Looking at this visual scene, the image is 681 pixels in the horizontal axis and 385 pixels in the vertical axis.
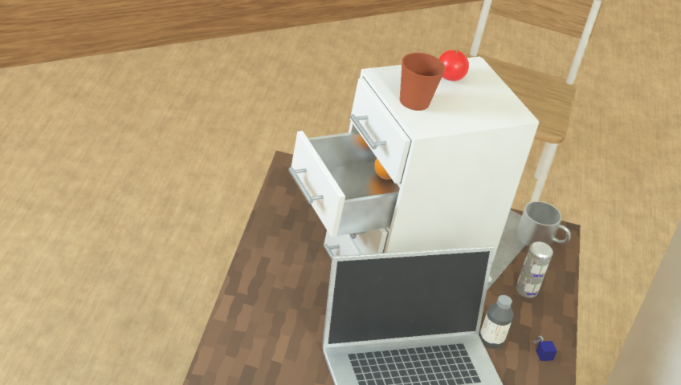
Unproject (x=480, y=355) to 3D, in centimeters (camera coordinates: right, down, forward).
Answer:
(30.1, 35.1, 250.9)

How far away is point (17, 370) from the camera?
349.8 cm

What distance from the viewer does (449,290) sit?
248.1 cm

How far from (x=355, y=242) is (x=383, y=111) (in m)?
0.358

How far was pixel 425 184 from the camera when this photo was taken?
235.3 cm

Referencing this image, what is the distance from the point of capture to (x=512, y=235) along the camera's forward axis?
9.397 ft

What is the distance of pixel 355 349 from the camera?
246.3cm

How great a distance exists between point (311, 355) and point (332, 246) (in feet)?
0.928

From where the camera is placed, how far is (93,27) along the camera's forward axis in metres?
4.780

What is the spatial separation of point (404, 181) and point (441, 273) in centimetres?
24.8

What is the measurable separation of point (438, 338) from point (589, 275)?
1.888 meters

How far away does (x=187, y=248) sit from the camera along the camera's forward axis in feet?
13.254

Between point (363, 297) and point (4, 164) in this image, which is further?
point (4, 164)

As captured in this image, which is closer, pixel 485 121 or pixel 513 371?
pixel 485 121

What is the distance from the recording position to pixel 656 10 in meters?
6.041

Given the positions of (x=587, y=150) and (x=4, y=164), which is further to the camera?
(x=587, y=150)

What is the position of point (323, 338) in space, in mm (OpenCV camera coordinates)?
(-36, 307, 2448)

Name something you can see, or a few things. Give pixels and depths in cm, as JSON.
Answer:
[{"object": "can", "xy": [534, 269], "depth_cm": 264.0}, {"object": "bottle", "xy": [497, 322], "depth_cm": 250.2}]
